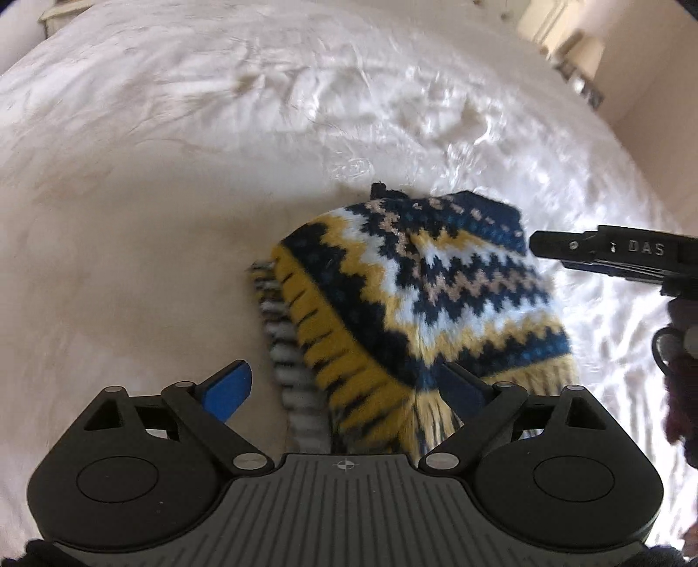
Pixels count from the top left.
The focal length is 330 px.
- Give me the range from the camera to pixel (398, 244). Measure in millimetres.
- Roughly 183 millimetres from the viewpoint.
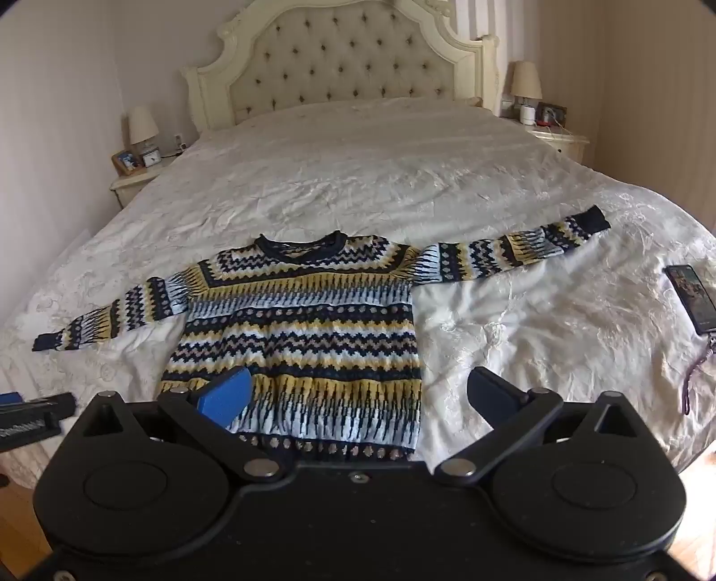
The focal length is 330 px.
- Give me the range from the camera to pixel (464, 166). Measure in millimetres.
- Roughly 980 millimetres from the viewpoint.
